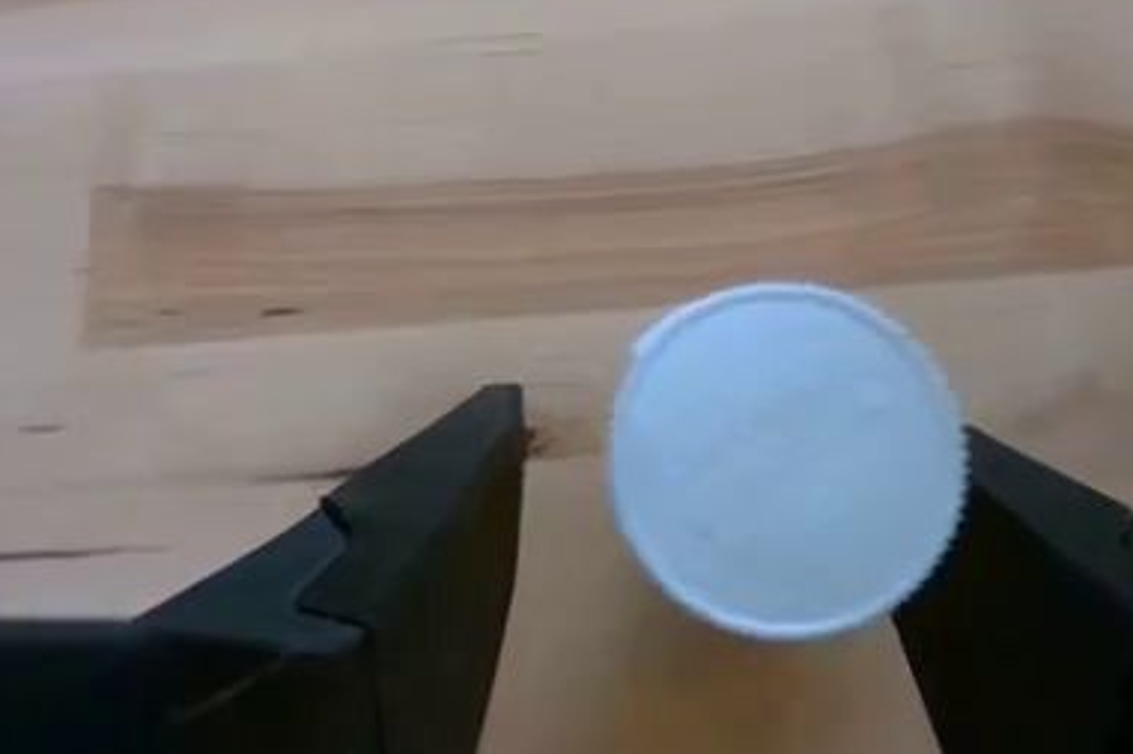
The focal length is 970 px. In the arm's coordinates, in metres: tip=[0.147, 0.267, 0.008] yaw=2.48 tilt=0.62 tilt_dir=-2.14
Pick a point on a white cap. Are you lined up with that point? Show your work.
White cap: pixel (788, 463)
Where the gripper would land if it went straight down: (709, 434)
Error right in the image ≈ 0.005 m
Error up in the image ≈ -0.006 m
Image right, in the arm's axes = (cos(yaw), sin(yaw)) = (cos(2.48), sin(2.48)) = (-0.789, 0.614)
Image up, in the arm's axes = (-sin(yaw), cos(yaw)) = (-0.614, -0.789)
Move = error right × image right + error up × image up = 0.005 × (-0.789, 0.614) + (-0.006) × (-0.614, -0.789) = (0.000, 0.008) m
Goal = tip + move = (0.147, 0.267) + (0.000, 0.008) = (0.147, 0.275) m
Length of the move = √(0.000² + 0.008²) = 0.008 m
Lined up (within 0.02 m)? 0.008 < 0.02, so yes
